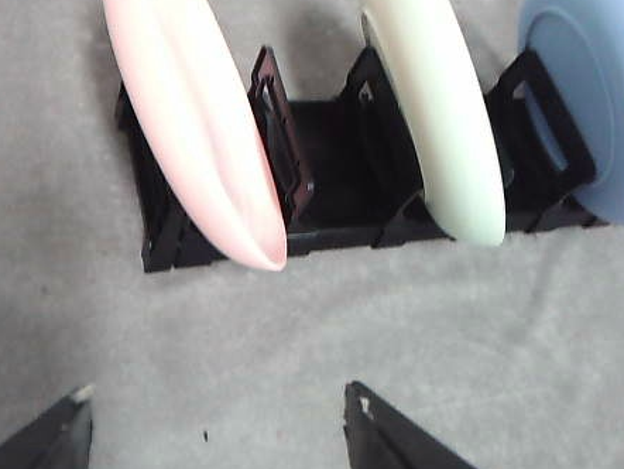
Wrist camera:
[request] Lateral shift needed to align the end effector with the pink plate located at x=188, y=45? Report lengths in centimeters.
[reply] left: 1.8
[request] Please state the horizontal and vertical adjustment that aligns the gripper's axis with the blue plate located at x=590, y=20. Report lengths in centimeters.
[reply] right: 22.7 / up: 6.5
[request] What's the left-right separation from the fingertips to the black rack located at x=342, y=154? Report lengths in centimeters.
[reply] right: 8.7
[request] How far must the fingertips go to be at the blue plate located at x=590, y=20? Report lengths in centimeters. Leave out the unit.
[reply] 39.4
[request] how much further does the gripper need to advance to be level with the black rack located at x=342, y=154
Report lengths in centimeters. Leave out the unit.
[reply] 34.8
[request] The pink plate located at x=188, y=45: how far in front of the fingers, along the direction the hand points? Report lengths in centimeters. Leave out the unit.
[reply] 26.8
